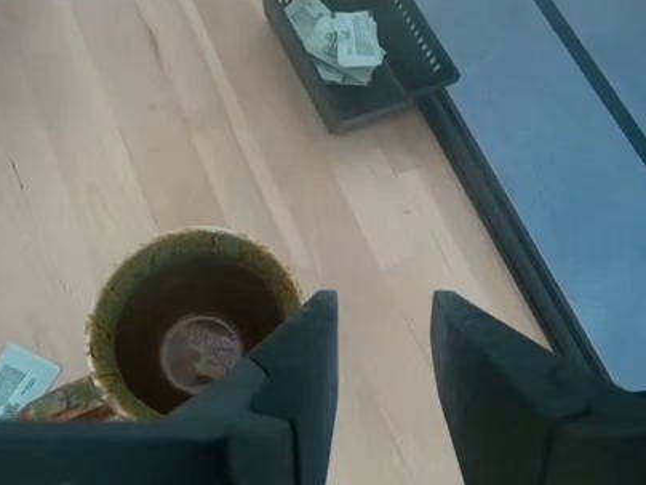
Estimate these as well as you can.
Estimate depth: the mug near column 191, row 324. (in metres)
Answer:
0.340 metres.
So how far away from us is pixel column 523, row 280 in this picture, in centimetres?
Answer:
40.8 centimetres.
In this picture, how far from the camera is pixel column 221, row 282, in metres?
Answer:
0.299 metres.
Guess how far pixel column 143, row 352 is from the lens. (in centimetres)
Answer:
30.1 centimetres.
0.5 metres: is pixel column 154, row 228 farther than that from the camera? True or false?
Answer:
False.
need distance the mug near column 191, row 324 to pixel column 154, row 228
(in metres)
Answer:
0.077 metres.
